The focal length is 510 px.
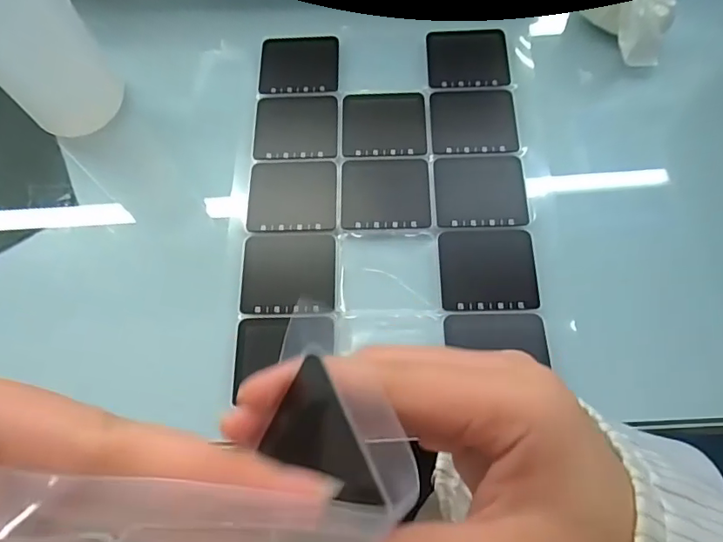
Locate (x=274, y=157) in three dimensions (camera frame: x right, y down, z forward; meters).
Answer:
(-0.057, -0.075, 0.336)

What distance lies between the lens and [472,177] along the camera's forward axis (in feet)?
1.07

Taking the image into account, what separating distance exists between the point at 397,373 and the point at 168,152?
1.293 ft

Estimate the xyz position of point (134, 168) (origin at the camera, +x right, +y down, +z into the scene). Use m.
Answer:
(-0.201, -0.091, 0.451)

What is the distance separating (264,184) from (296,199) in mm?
24

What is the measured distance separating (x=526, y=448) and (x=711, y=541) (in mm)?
60

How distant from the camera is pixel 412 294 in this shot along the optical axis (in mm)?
297

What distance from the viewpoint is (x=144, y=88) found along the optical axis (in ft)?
1.43

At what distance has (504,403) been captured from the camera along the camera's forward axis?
0.460ft

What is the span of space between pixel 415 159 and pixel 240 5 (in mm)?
233

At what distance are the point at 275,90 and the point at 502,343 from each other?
8.97 inches

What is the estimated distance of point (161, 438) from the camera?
0.11 m

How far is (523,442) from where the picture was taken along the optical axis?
0.450 ft

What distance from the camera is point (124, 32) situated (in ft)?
1.34

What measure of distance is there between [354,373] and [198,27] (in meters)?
0.40

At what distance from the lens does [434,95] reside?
0.35 m

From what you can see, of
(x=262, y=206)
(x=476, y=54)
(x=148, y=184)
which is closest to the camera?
(x=262, y=206)

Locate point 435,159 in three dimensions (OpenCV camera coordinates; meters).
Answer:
(0.048, -0.072, 0.331)

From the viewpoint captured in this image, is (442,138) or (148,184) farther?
(148,184)

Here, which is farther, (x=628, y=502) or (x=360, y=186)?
(x=360, y=186)

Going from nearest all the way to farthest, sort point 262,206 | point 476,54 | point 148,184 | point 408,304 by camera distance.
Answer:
point 408,304 → point 262,206 → point 476,54 → point 148,184

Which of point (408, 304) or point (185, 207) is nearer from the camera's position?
point (408, 304)

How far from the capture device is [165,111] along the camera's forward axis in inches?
17.79
